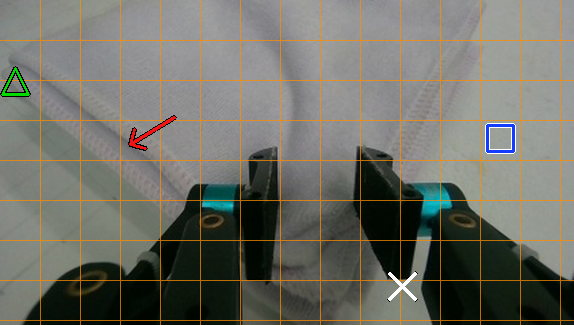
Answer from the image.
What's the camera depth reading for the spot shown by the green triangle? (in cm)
11 cm.
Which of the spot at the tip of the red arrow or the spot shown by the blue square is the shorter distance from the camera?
The spot at the tip of the red arrow.
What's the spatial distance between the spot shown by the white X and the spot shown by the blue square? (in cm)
10 cm.
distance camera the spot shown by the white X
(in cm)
11 cm.
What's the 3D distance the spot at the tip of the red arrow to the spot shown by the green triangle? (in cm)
6 cm.
